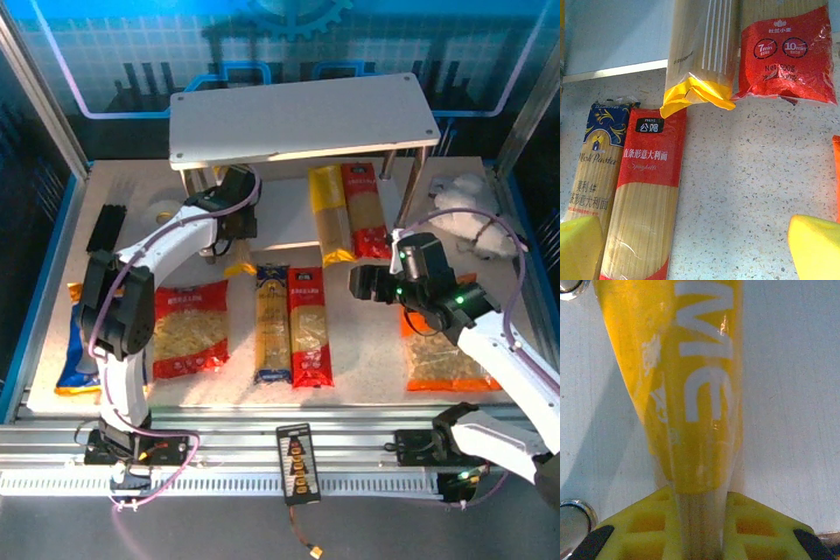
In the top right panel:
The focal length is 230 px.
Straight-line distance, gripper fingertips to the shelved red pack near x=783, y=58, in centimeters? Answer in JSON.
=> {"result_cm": 16.4}
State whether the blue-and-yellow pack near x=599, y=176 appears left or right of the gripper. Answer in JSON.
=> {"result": "left"}
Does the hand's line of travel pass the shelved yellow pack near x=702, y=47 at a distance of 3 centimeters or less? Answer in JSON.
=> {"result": false}
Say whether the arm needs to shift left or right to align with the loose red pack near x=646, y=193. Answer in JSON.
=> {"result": "left"}
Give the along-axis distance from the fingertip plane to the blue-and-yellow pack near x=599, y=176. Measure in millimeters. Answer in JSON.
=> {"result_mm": 178}
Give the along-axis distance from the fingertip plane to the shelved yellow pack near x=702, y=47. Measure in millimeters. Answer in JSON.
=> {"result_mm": 169}
